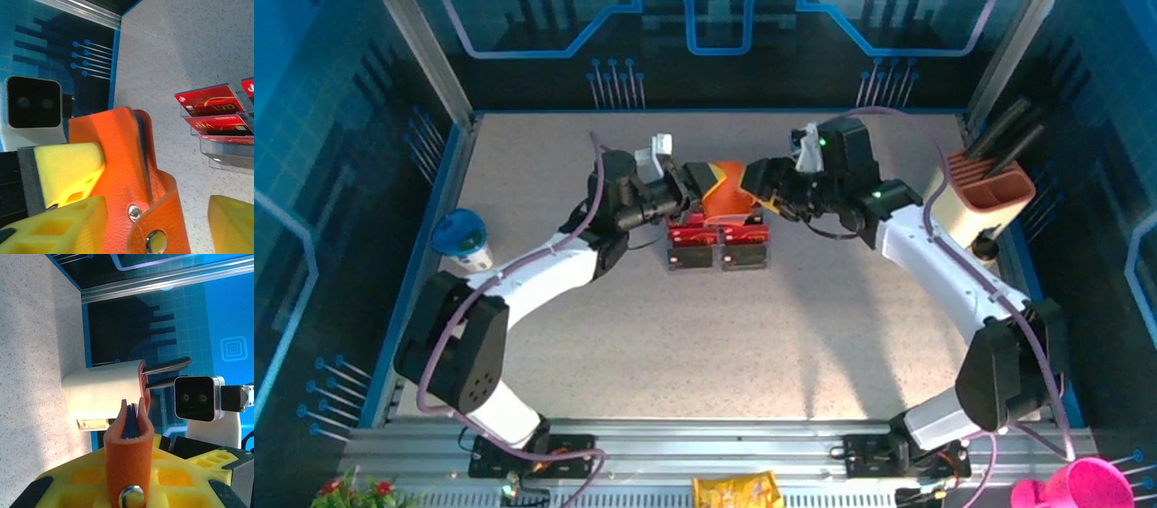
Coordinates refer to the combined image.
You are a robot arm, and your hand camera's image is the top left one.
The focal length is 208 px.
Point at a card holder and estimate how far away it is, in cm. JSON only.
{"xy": [123, 174], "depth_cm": 10.1}
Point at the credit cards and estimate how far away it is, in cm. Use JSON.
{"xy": [211, 100], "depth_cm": 25.0}
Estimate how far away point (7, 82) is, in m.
0.153
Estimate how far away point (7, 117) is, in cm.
15.4
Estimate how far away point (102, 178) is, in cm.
11.3
